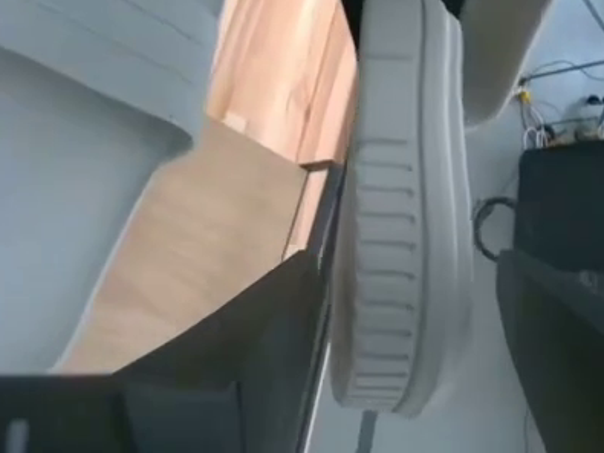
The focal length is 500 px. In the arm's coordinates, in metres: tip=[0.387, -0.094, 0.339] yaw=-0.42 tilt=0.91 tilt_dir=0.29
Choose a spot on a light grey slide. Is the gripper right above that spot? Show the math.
Light grey slide: pixel (63, 106)
Where the gripper would land: (112, 266)
Error right in the picture ≈ -0.038 m
Error up in the picture ≈ 0.066 m
Picture right, in the arm's axes = (cos(yaw), sin(yaw)) = (cos(-0.42), sin(-0.42)) = (0.913, -0.408)
Picture up, in the arm's axes = (-sin(yaw), cos(yaw)) = (0.408, 0.913)
Move = error right · picture right + error up · picture up = -0.038 · (0.913, -0.408) + 0.066 · (0.408, 0.913) = (-0.008, 0.076) m
Goal = tip + move = (0.387, -0.094) + (-0.008, 0.076) = (0.379, -0.018) m
Distance to move = √((-0.008)² + 0.076²) = 0.076 m
Lined up (within 0.02 m)? 0.076 ≥ 0.02, so no
